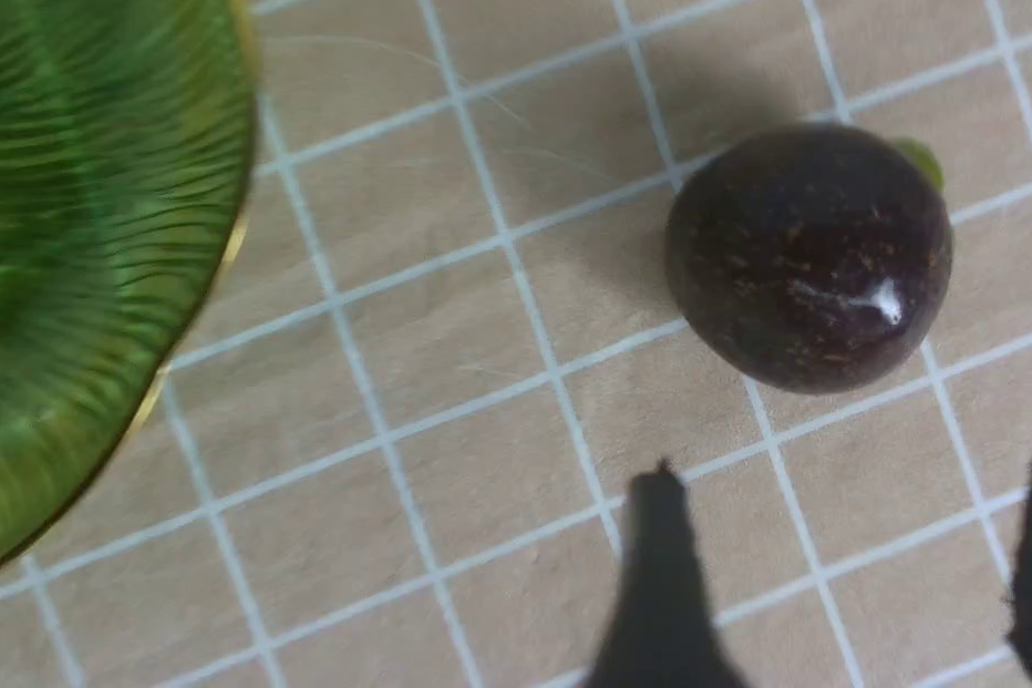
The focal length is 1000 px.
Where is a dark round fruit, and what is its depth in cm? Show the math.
Position in the image: (809, 257)
Edge pixels: (672, 205), (941, 303)
Size in the image = √((941 - 672)² + (303 - 205)²) = 286 px
Physical size ≈ 6.6 cm
Depth = focal length · physical size / size in the image = 1000 · 6.6 / 286 = 23.1 cm
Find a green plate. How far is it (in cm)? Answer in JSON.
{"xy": [99, 167], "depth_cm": 27.1}
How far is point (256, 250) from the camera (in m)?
0.28
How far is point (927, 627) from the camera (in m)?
0.29
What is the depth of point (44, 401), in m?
0.26
